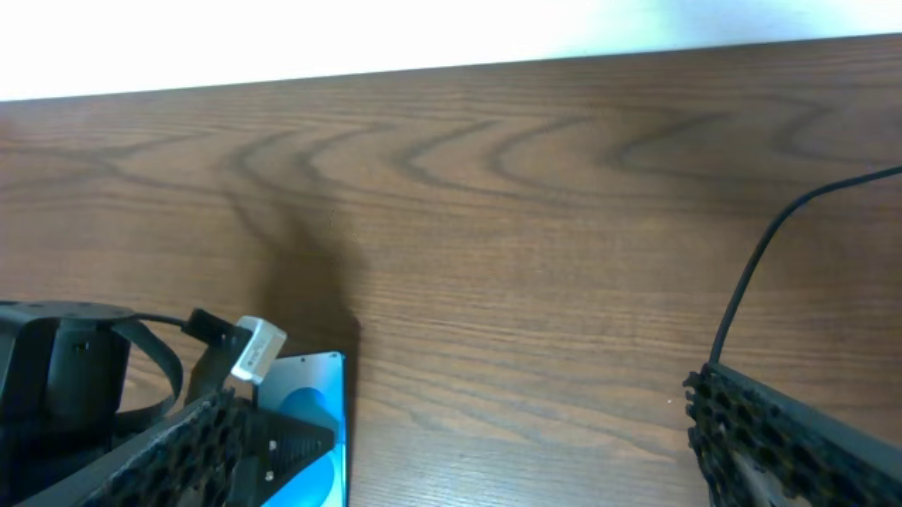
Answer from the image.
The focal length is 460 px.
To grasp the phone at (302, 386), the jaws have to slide left.
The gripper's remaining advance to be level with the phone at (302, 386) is 21.6 cm.
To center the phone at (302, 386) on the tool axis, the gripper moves 11.8 cm to the left and 18.1 cm down.
